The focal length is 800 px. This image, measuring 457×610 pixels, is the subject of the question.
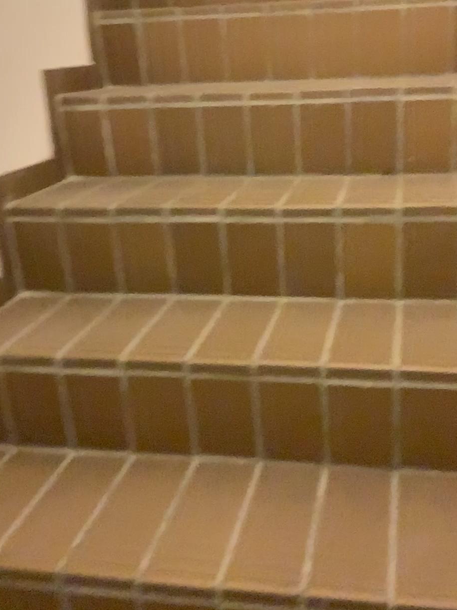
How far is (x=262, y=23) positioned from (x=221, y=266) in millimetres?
763

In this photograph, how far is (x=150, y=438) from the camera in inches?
51.7

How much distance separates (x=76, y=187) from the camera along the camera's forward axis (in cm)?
164

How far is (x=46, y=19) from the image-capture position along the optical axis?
5.76 feet

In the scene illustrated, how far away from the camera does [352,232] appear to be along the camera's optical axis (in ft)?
4.60

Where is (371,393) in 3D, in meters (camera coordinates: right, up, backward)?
(0.21, -0.13, -1.19)

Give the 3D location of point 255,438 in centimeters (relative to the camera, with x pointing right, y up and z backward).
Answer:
(4, -21, -128)

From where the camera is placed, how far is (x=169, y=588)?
3.44 feet

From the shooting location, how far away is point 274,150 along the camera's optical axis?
1668 mm

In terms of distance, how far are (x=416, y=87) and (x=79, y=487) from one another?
3.23ft

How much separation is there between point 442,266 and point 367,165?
1.10ft

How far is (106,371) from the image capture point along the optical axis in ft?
4.18

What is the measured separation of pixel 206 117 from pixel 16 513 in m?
0.88

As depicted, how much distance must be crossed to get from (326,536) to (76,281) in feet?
2.33

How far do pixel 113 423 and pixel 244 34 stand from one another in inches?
41.4

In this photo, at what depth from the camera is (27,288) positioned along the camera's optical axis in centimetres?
158

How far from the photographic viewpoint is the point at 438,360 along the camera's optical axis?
1209mm

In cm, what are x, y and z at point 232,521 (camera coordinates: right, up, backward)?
(1, -30, -116)
